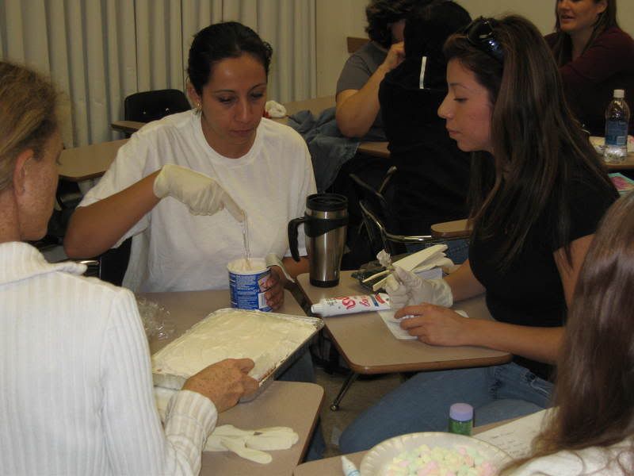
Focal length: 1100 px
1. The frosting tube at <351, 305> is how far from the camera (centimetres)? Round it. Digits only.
201
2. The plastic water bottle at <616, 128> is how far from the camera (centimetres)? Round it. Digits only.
321
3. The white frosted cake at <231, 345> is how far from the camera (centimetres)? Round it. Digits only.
185
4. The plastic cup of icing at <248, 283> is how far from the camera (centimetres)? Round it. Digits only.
199
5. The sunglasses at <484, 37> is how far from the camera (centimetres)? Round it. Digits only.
199
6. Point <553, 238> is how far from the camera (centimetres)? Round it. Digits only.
189
